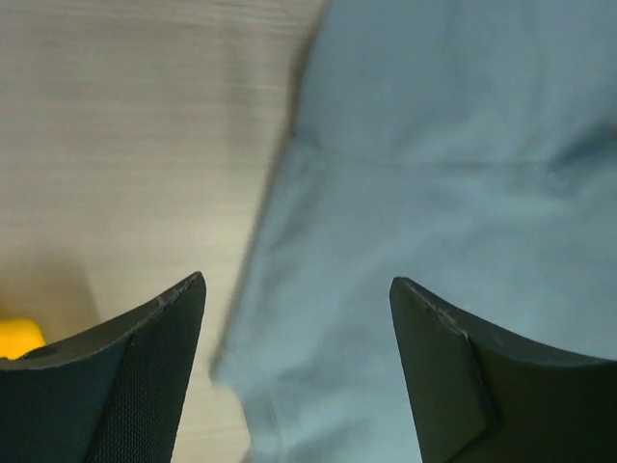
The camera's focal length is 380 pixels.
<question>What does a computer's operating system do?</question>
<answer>It manages the computer's hardware and lets other programs run on it.</answer>
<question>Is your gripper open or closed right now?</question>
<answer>It's open.</answer>
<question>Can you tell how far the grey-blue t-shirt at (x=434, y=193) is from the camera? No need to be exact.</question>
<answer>253 mm from the camera.</answer>
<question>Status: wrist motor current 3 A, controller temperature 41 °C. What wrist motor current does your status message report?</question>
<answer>3 A</answer>
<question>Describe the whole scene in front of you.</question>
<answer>A piece of grey-blue fabric with some folds is spread over a pale, wood-like surface and fills much of the right side of the view. Two dark gripper fingers reach in from the bottom corners. Part of a bright yellow object shows at the left edge, and the picture is a little blurry.</answer>
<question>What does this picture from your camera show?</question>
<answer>It shows a grey-blue cloth lying on a light wood-like surface, with two dark gripper fingers in the foreground and a bit of something yellow at the left edge.</answer>
